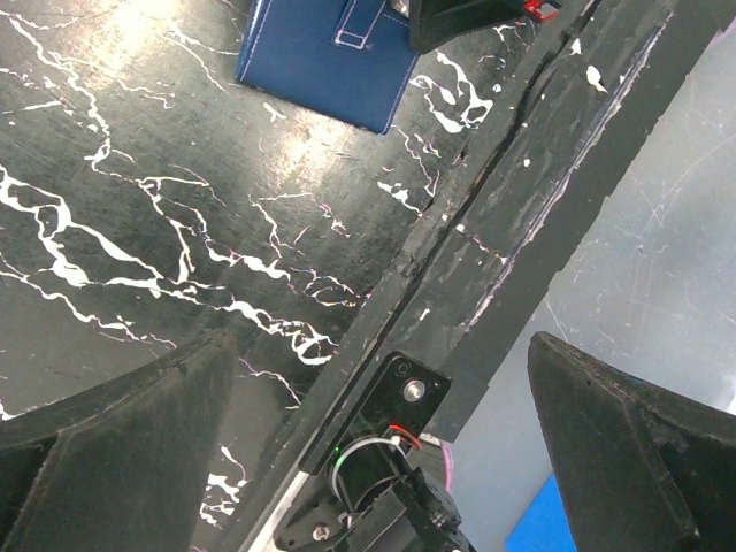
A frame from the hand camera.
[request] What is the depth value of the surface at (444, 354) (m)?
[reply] 0.434 m
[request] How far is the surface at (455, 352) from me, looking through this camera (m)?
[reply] 0.434 m
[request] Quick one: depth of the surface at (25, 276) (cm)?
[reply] 30.2 cm
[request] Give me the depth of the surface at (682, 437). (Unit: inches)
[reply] 2.8 in
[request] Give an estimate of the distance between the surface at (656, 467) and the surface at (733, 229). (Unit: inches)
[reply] 22.6 in
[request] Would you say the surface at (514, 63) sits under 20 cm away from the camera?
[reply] no
